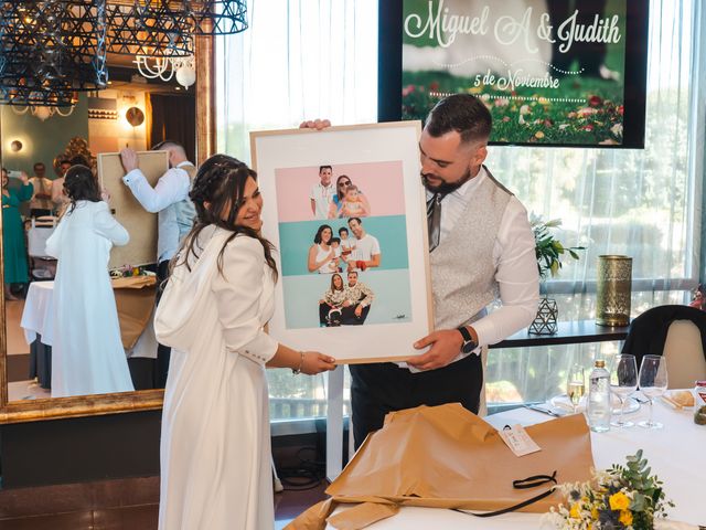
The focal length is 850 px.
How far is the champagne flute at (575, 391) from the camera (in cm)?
252.0
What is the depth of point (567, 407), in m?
2.58
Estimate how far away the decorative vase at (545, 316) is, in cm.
431.2
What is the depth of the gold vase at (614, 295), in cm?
448.4
